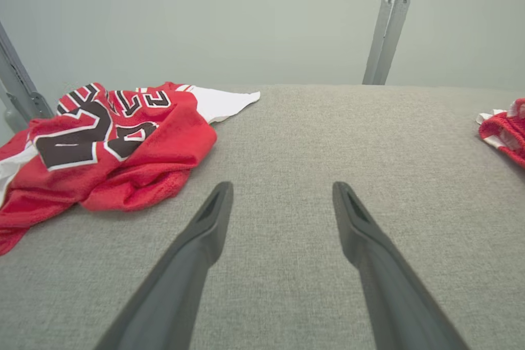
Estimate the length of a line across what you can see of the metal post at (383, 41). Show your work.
Physical size ≈ 7.3 cm
Endpoints: (372, 38), (397, 45)
Size in the image = sqrt((397 - 372)^2 + (45 - 38)^2) = 26 px
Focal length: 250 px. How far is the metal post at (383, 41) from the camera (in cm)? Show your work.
Distance from the camera = focal length * physical size / size in the image = 250 * 7.3 / 26 = 70.2 cm
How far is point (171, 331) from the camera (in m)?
0.058
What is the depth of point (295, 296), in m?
0.167
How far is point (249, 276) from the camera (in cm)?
17.5
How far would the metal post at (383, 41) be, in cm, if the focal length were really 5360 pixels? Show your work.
Distance from the camera = focal length * physical size / size in the image = 5360 * 7.3 / 26 = 1504.9 cm
